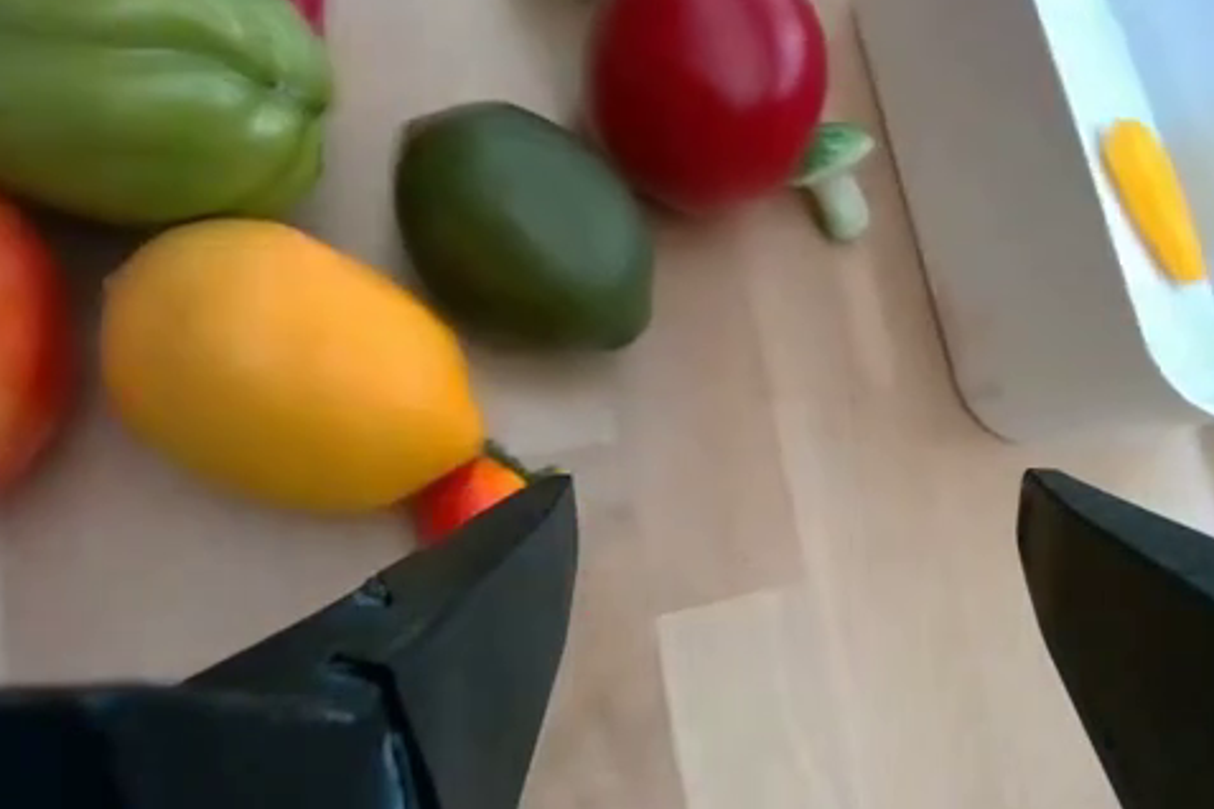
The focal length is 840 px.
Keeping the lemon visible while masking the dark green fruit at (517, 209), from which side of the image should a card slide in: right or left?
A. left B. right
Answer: B.
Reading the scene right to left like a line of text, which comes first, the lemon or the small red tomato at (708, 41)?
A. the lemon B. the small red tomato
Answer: B.
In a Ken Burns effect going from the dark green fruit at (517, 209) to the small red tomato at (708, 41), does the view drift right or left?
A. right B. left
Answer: A.
